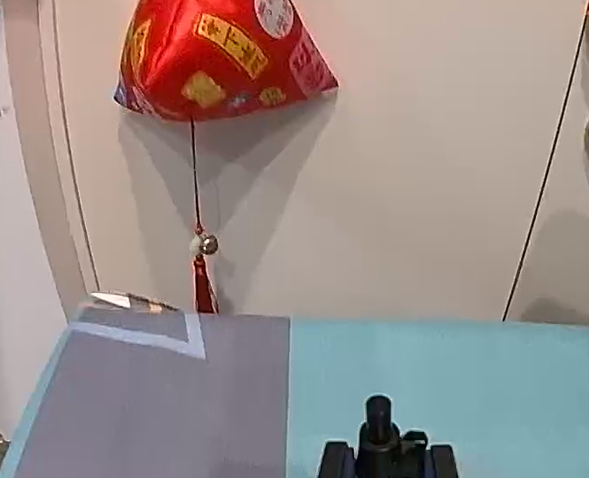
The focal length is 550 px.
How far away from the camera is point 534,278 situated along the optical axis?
1.958 ft

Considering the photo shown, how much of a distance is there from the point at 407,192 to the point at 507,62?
171 millimetres

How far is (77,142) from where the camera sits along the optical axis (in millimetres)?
565

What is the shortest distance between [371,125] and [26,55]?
1.181 ft

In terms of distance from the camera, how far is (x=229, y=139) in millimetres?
549

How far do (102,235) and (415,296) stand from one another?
384 mm

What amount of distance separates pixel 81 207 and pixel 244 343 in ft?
1.121

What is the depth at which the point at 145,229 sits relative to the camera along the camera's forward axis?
24.32 inches

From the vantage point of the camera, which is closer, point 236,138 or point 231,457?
point 231,457

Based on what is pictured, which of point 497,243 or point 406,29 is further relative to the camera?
point 497,243

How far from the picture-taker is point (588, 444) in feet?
0.944

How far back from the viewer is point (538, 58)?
464 millimetres

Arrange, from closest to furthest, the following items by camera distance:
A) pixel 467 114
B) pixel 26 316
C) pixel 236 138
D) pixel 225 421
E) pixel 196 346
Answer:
pixel 225 421, pixel 196 346, pixel 467 114, pixel 236 138, pixel 26 316

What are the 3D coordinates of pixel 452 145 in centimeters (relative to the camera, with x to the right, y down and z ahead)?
(15.4, -9.7, 52.5)

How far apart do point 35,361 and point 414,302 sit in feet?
1.672

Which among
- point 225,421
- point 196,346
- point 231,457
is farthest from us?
point 196,346

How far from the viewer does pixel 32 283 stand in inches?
23.46

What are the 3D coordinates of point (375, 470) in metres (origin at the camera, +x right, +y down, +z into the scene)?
(0.017, 0.053, 0.115)

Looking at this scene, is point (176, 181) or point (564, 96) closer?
point (564, 96)

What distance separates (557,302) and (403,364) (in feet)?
1.179

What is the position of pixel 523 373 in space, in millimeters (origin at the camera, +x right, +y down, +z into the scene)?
(158, 92, 345)

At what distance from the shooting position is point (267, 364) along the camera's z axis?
1.166ft

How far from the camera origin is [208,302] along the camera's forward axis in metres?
0.523
